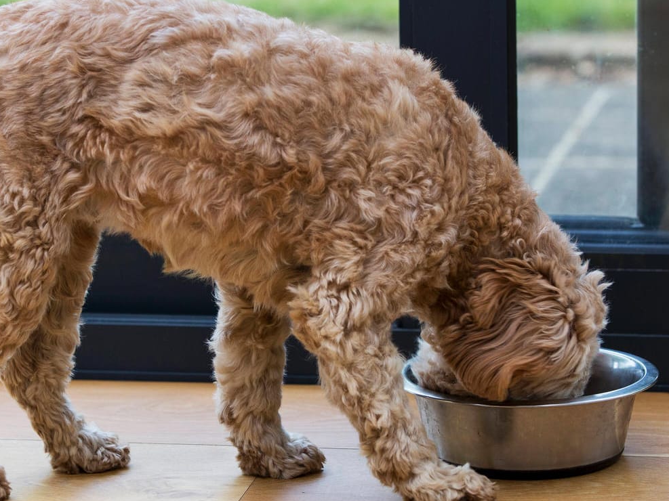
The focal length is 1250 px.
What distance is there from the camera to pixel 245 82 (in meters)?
2.84

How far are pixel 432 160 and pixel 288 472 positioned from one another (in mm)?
923

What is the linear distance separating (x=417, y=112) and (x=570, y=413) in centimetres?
84

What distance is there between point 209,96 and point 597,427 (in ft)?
4.21

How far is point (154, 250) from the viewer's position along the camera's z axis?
3111 mm

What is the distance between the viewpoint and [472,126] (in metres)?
3.05

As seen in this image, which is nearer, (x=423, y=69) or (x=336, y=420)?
(x=423, y=69)

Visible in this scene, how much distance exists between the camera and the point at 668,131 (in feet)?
12.9

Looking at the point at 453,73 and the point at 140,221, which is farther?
the point at 453,73

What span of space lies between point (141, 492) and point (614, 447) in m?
1.23

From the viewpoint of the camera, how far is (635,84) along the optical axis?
3.94 metres

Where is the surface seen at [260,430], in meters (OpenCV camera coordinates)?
(-0.19, 0.47, 3.26)

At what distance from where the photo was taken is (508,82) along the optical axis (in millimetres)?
3898

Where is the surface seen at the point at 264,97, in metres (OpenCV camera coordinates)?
(-0.16, -0.34, 2.83)

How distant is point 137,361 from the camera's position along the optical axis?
13.6ft

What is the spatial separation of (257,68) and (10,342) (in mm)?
882

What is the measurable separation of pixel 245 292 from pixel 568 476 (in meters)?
0.95

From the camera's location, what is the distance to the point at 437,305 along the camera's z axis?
311 centimetres

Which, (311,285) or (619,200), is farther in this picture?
(619,200)

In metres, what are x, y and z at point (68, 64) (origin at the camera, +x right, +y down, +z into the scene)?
(-0.61, -0.43, 2.86)

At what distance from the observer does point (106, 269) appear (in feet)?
13.8
